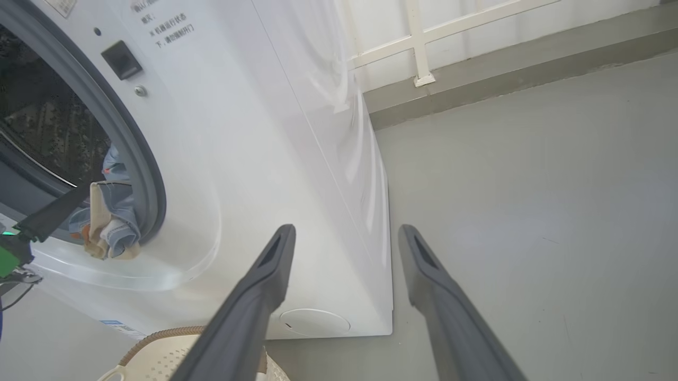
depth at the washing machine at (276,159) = 18.6 cm.
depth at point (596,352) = 28.5 cm.
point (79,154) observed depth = 43.4 cm.
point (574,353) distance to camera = 29.4 cm.
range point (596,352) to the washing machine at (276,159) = 42.3 cm.
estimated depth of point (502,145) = 61.2 cm.
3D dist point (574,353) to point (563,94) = 66.3 cm.
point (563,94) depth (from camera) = 66.4 cm.
